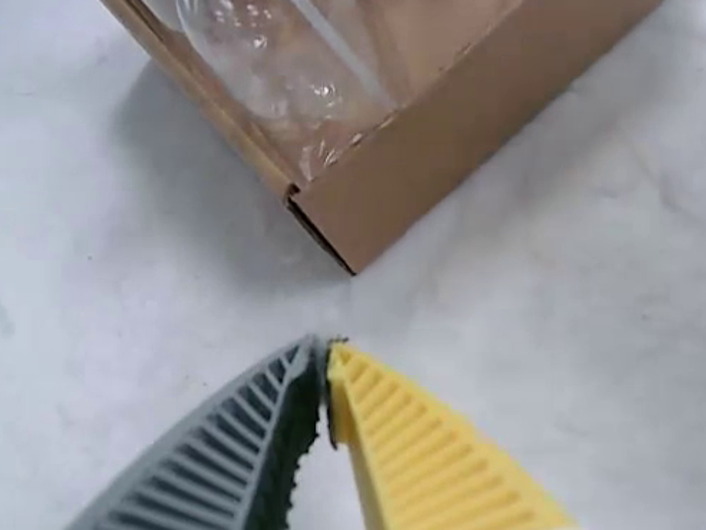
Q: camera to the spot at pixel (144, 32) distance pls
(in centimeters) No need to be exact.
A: Approximately 22 cm.
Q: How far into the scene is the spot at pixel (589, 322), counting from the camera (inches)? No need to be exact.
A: Depth: 7 in.
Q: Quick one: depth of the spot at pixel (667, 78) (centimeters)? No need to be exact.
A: Its depth is about 19 cm.
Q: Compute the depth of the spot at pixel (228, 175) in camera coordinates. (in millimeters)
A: I'd estimate 258 mm.
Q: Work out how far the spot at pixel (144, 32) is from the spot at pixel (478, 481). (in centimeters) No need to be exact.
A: ~19 cm
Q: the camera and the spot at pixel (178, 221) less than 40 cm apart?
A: yes
